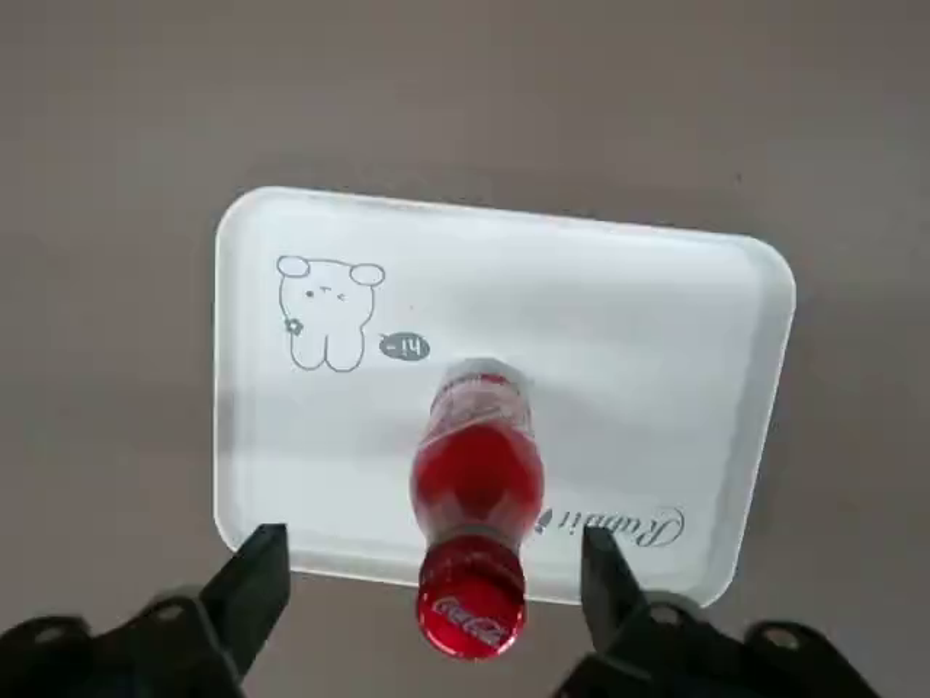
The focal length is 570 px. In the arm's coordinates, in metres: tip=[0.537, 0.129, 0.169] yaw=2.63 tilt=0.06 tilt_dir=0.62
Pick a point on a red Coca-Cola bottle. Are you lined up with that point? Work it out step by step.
Red Coca-Cola bottle: at (475, 486)
Spot straight below the gripper: (437, 539)
Offset right in the image: about 0.011 m
Offset up in the image: about 0.004 m
Image right, in the arm's axes = (cos(yaw), sin(yaw)) = (cos(2.63), sin(2.63)) = (-0.872, 0.490)
Image up, in the arm's axes = (-sin(yaw), cos(yaw)) = (-0.490, -0.872)
Move = offset right * image right + offset up * image up = 0.011 * (-0.872, 0.490) + 0.004 * (-0.490, -0.872) = (-0.012, 0.002) m
Target = tip + move = (0.537, 0.129) + (-0.012, 0.002) = (0.525, 0.131) m
Distance to move = sqrt((-0.012)^2 + 0.002^2) = 0.012 m
Lined up (within 0.02 m)? 0.012 < 0.02, so yes
